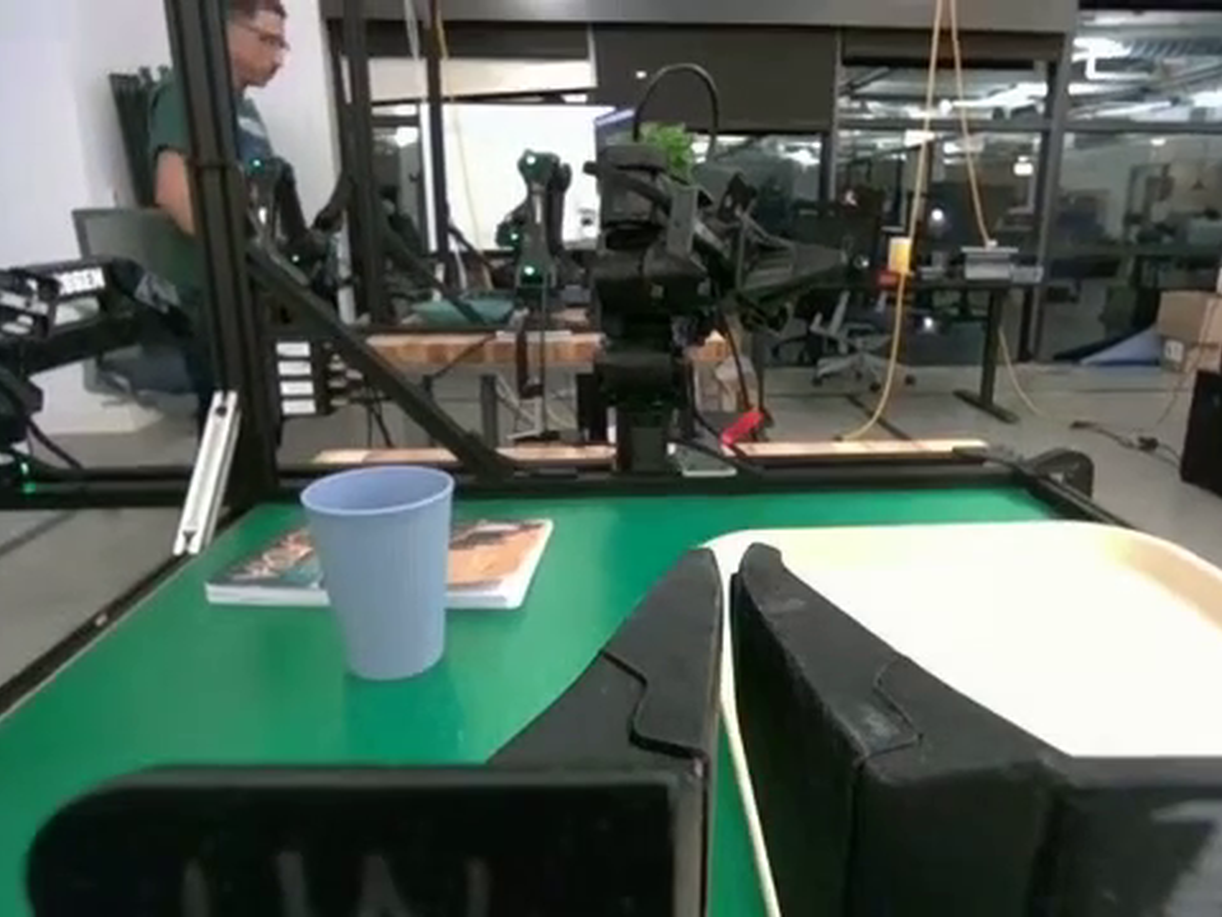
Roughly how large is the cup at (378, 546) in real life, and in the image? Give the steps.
Real size ≈ 12.3 cm
Edge pixels: (378, 467), (378, 678)
Apparent size = 678 - 467 = 211 px
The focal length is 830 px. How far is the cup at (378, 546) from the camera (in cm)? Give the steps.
Distance = focal length * real size / apparent size = 830 * 12.3 / 211 = 48.4 cm
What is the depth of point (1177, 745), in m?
0.400
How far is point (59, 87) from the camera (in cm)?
358.1
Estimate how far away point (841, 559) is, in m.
0.604
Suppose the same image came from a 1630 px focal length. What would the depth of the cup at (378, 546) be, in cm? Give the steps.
Distance = focal length * real size / apparent size = 1630 * 12.3 / 211 = 95.0 cm
